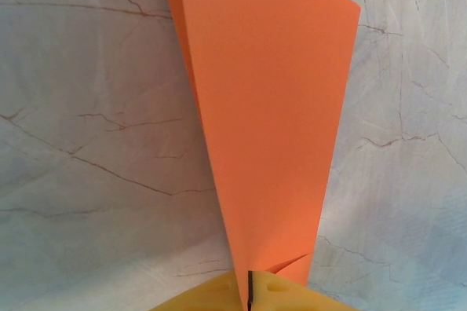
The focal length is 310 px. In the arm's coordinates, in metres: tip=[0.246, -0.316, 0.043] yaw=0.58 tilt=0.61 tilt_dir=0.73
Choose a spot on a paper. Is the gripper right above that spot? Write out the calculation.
Paper: pixel (268, 46)
Spot straight below the gripper: (209, 248)
Gap right in the image: about 0.023 m
Gap up in the image: about 0.068 m
Image right, in the arm's axes = (cos(yaw), sin(yaw)) = (cos(0.58), sin(0.58)) = (0.836, 0.548)
Image up, in the arm's axes = (-sin(yaw), cos(yaw)) = (-0.548, 0.836)
Move = gap right * image right + gap up * image up = 0.023 * (0.836, 0.548) + 0.068 * (-0.548, 0.836) = (-0.018, 0.069) m
New position = tip + move = (0.246, -0.316) + (-0.018, 0.069) = (0.228, -0.247) m
Distance to move = sqrt((-0.018)^2 + 0.069^2) = 0.071 m
Lined up (within 0.02 m)? 0.071 >= 0.02, so no
